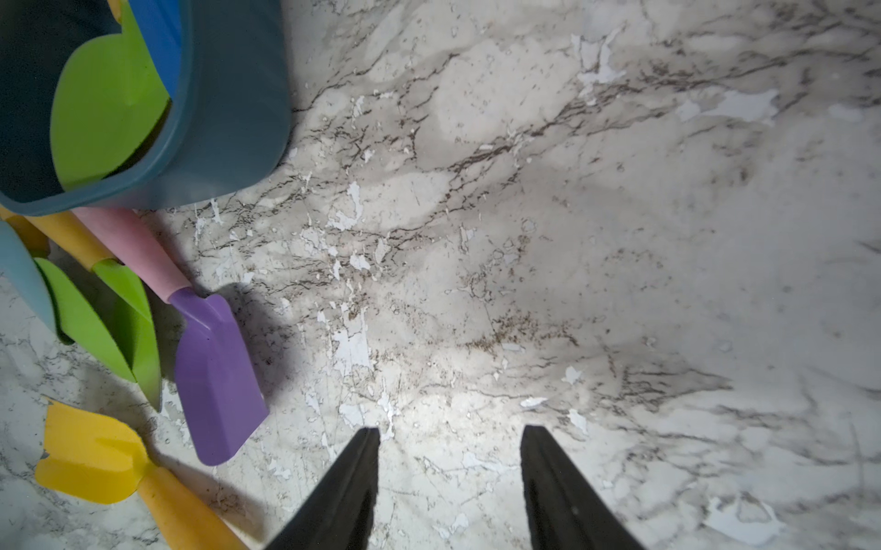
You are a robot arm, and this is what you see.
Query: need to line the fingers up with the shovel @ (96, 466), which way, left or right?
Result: Left
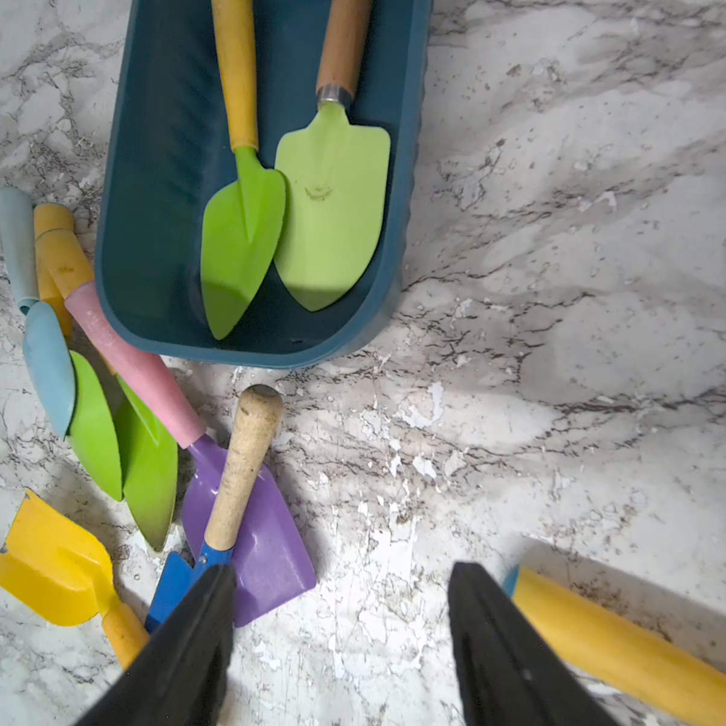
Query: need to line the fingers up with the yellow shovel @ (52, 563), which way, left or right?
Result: Left
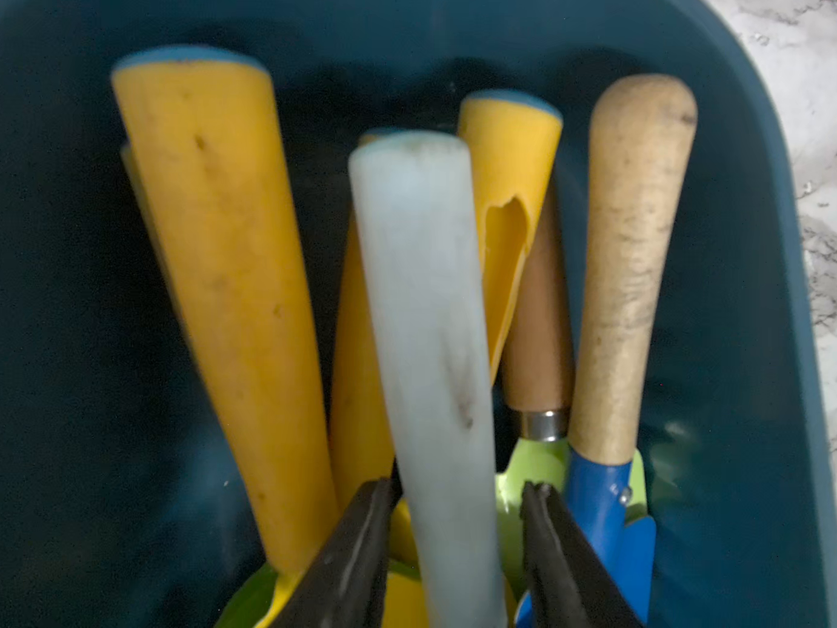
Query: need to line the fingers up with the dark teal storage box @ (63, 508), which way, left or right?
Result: Left
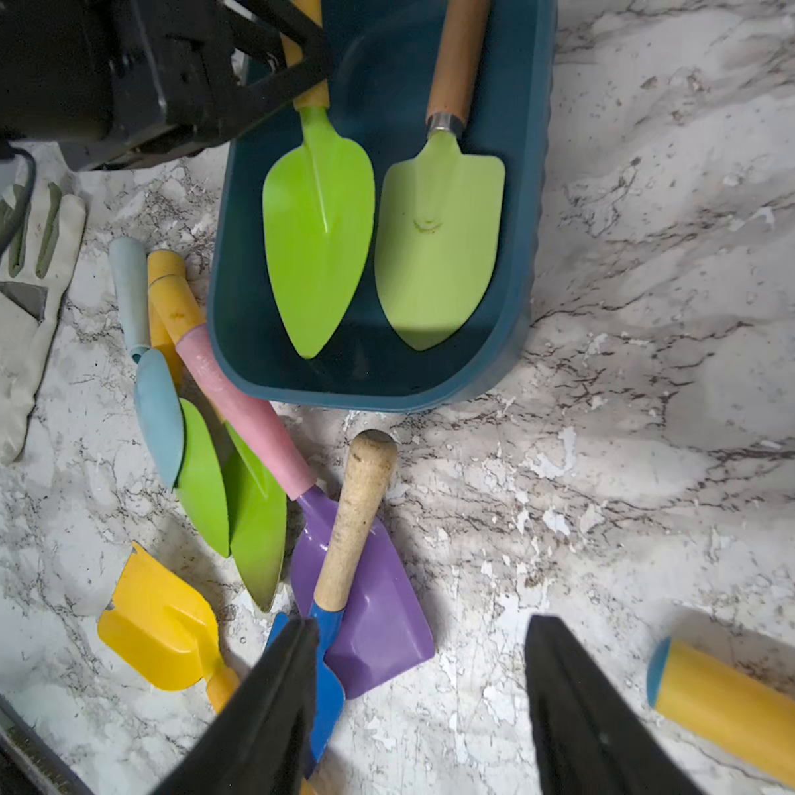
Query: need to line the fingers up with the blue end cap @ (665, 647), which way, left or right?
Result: Right
